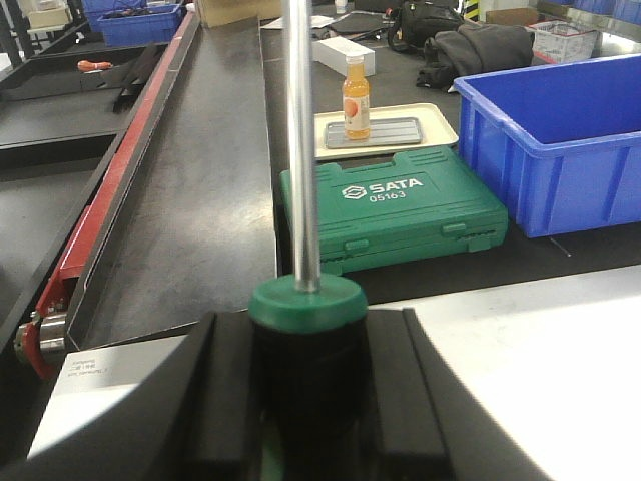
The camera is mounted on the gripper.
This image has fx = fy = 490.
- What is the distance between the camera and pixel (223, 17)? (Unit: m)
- ~2.427 m
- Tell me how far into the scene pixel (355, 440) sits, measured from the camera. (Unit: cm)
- ~10.7 cm
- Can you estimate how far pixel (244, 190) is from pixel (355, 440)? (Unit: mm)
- ~903 mm
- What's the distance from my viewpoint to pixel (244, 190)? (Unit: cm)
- ~99.4 cm
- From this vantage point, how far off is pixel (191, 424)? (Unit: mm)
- ~79 mm
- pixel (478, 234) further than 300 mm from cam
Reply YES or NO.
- YES
